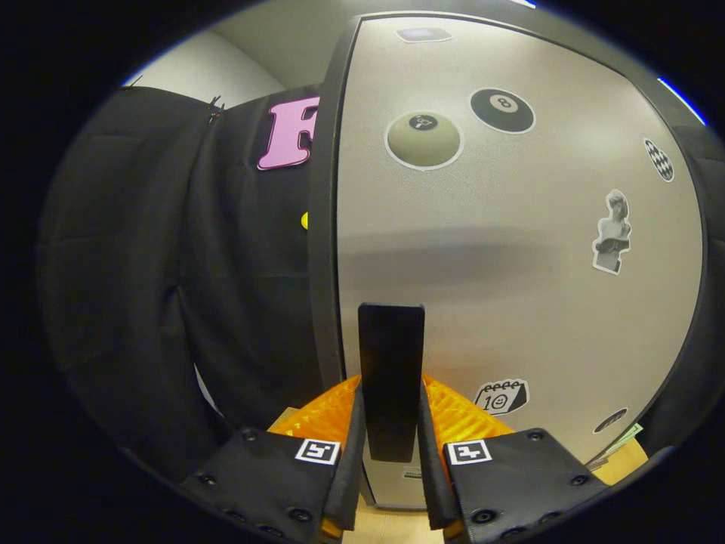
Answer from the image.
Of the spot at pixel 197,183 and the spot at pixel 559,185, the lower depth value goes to the spot at pixel 559,185.
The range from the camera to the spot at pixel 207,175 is 29.0 in.
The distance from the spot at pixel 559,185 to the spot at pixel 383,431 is 7.9 in.
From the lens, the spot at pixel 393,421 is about 4.4 in away.
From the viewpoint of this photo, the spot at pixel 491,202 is 4.6 in away.
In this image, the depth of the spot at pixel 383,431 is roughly 4.5 in.
